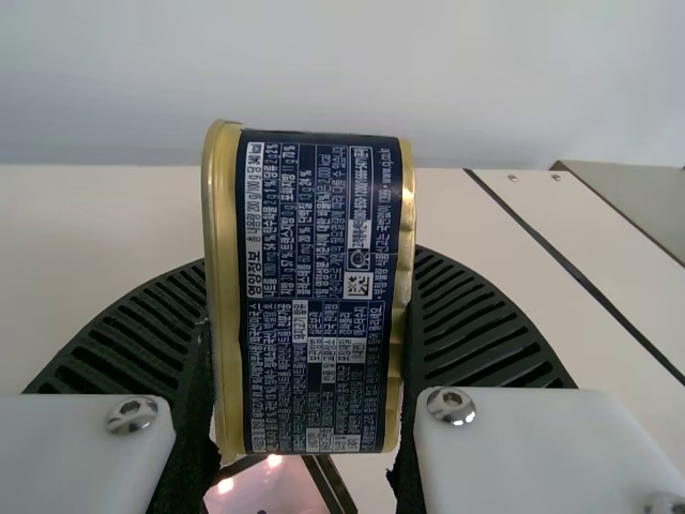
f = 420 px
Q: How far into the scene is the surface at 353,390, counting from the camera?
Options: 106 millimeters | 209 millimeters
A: 106 millimeters
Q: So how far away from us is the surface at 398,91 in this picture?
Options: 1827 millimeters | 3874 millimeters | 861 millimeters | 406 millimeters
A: 406 millimeters
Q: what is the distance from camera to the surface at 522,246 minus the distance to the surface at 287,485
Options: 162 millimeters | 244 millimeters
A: 244 millimeters
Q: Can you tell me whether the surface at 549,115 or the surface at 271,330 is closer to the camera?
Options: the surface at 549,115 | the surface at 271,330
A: the surface at 271,330
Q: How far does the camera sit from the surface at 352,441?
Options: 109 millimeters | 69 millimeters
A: 109 millimeters
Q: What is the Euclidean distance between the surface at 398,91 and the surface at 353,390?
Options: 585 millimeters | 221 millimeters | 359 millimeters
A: 359 millimeters
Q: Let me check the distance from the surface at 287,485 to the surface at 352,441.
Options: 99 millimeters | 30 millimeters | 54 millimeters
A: 99 millimeters
